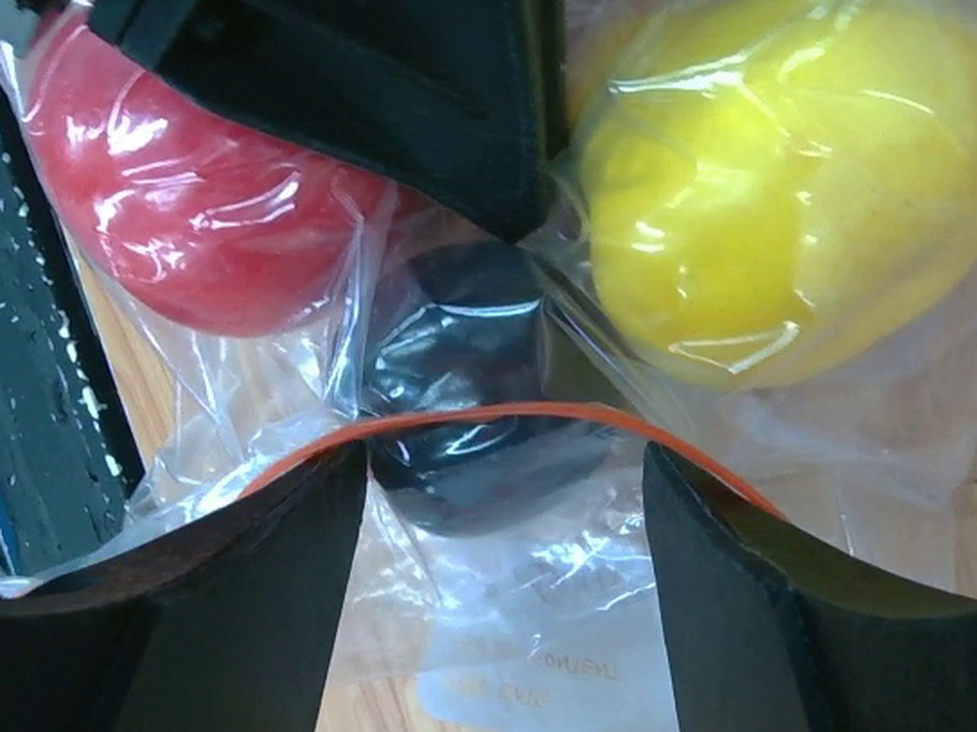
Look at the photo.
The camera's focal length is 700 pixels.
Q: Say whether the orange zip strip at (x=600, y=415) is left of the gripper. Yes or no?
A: no
